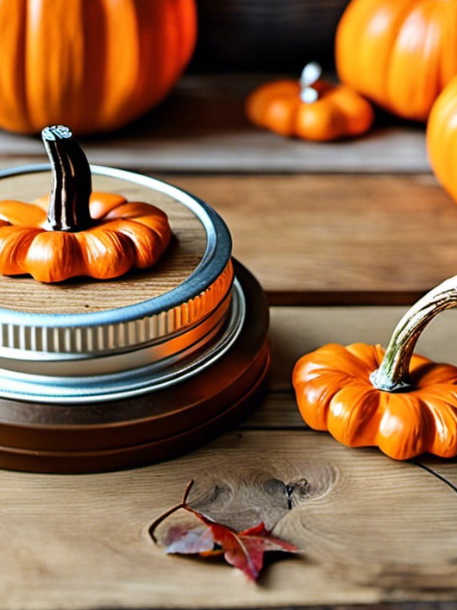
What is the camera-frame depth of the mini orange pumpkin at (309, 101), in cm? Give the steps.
Edges: (247, 99), (374, 120)
Physical size across the view ≈ 4.1 cm
Size in the image = √((374 - 247)² + (120 - 99)²) = 129 px
Focal length ≈ 2130 px
Depth = focal length · physical size / size in the image = 2130 · 4.1 / 129 = 67.7 cm
